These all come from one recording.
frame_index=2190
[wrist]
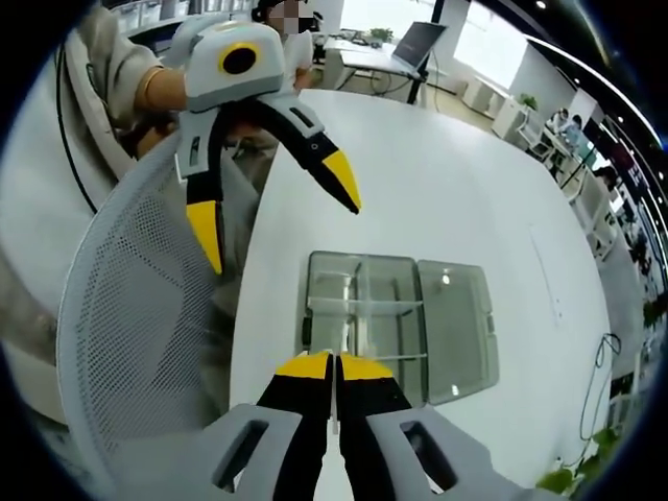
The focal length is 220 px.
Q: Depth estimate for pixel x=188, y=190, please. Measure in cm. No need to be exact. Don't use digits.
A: eleven centimetres
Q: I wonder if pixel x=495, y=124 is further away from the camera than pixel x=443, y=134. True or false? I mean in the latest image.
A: true
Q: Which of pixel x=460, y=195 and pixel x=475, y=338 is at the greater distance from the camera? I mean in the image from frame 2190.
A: pixel x=460, y=195
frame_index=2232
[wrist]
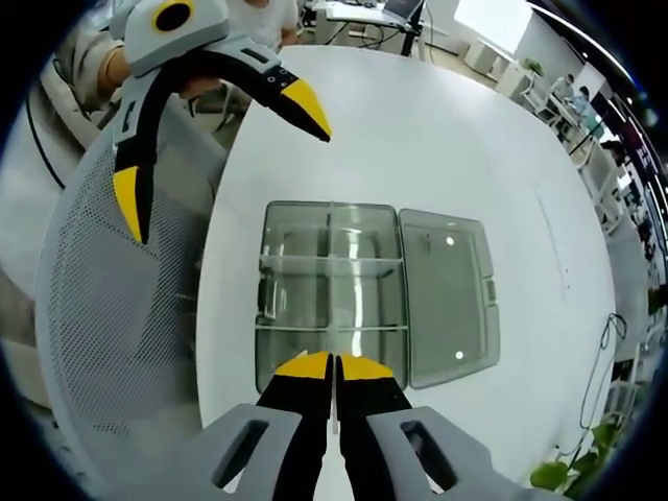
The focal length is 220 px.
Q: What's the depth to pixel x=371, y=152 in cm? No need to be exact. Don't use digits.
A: twenty-seven centimetres
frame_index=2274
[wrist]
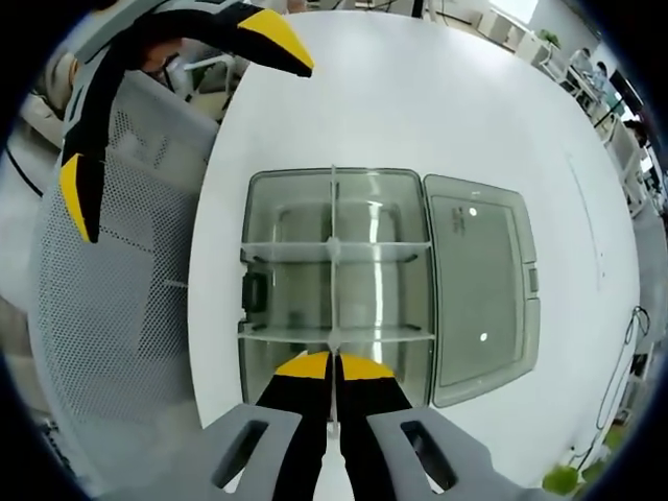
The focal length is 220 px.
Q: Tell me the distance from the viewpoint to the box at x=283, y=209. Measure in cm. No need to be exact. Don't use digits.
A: eighteen centimetres
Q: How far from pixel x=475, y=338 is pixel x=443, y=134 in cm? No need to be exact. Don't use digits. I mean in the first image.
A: fifty-five centimetres
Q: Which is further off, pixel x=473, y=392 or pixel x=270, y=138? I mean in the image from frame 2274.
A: pixel x=270, y=138
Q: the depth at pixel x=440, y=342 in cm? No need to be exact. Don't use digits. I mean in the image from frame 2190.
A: twenty-one centimetres
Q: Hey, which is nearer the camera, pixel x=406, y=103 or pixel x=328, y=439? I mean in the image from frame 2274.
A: pixel x=328, y=439
